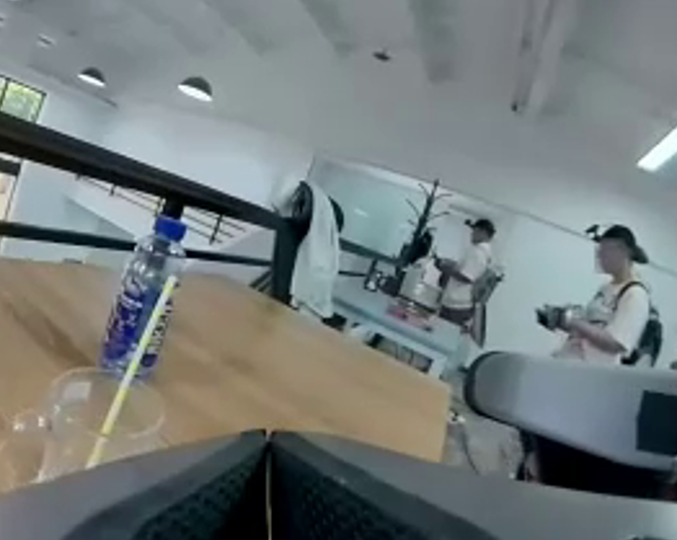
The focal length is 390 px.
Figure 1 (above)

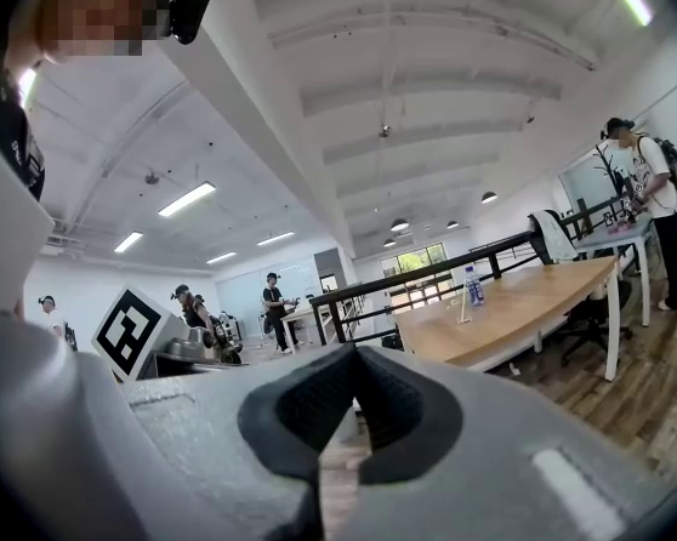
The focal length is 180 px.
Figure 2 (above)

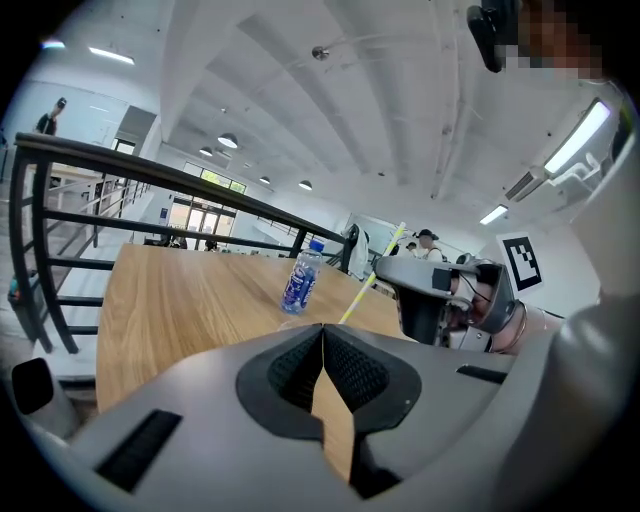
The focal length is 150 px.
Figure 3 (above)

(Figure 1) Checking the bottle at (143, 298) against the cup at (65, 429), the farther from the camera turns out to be the bottle.
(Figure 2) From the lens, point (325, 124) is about 2.68 meters away.
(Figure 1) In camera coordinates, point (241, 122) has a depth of 5.92 meters.
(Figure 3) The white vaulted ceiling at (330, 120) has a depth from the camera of 3.05 meters.
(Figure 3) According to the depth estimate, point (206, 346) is 0.20 meters from the camera.
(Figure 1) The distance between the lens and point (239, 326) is 0.83 meters.
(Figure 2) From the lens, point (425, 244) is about 6.38 meters away.
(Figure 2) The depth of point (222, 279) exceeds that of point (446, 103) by 3.70 meters.
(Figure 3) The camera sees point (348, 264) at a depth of 1.28 meters.
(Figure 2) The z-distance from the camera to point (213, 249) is 5.99 meters.
